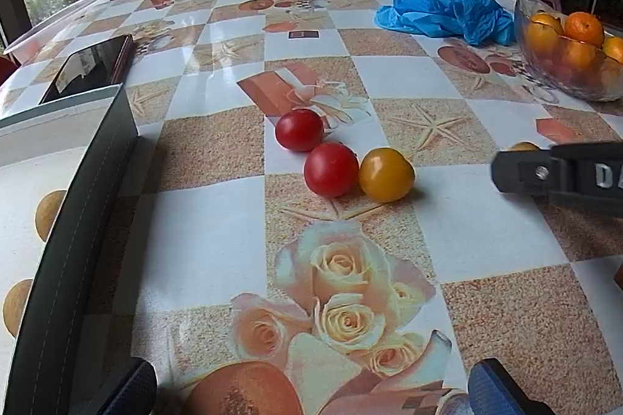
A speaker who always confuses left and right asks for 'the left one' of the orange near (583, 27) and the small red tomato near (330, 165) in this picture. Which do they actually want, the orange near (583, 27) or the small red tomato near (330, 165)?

The orange

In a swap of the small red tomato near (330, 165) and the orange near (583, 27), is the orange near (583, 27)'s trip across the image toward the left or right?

Left

